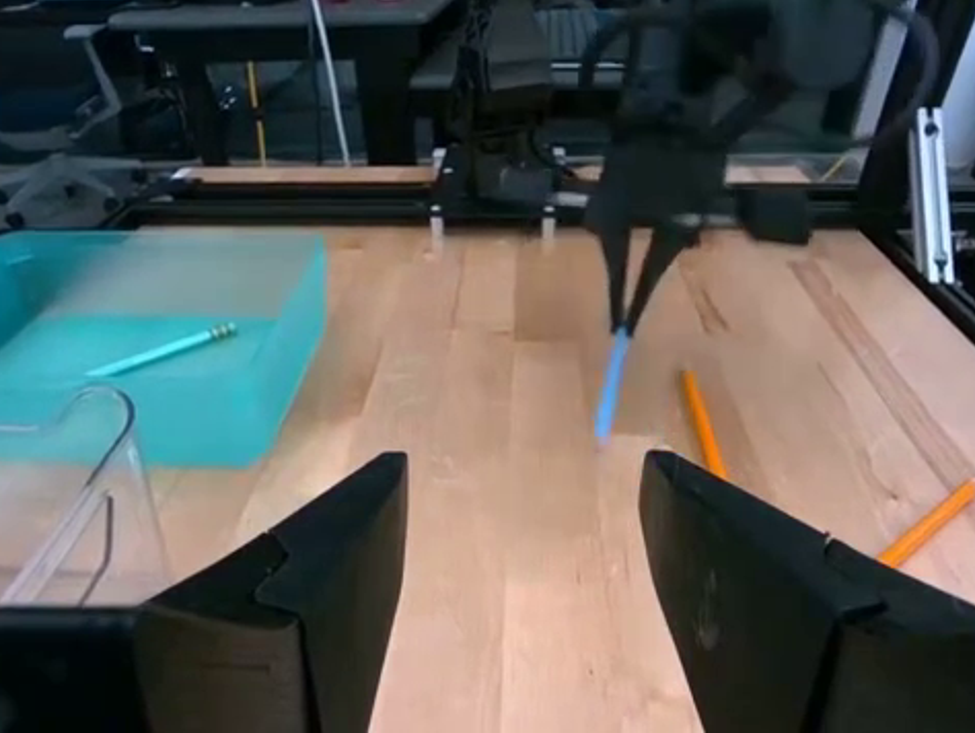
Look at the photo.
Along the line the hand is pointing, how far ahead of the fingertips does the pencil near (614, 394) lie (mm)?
About 294 millimetres.

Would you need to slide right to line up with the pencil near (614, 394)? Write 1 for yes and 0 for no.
1

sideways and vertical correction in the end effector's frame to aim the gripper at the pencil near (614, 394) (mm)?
Right by 80 millimetres and down by 103 millimetres.

